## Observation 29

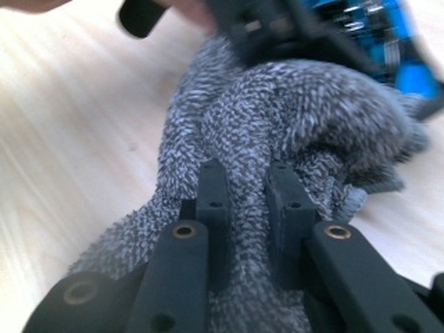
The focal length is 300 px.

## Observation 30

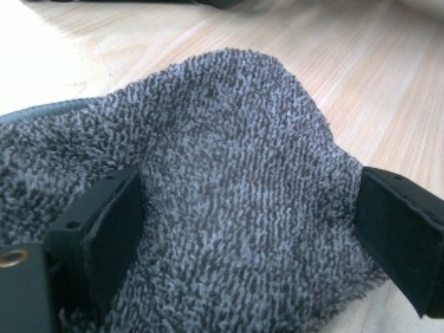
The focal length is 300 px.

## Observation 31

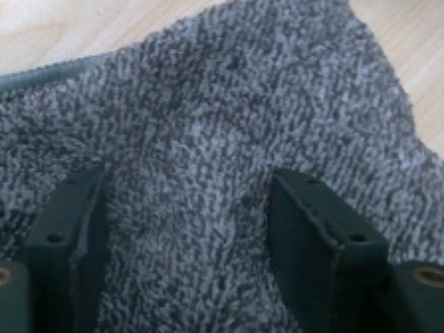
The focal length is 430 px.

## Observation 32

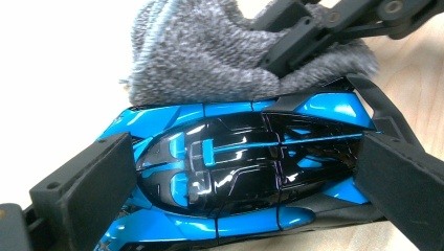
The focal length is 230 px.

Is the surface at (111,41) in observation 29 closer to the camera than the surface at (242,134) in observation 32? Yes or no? No.
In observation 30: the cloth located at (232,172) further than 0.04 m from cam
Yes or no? Yes.
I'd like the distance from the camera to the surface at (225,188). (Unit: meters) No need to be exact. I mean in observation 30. Roughly 0.10 m.
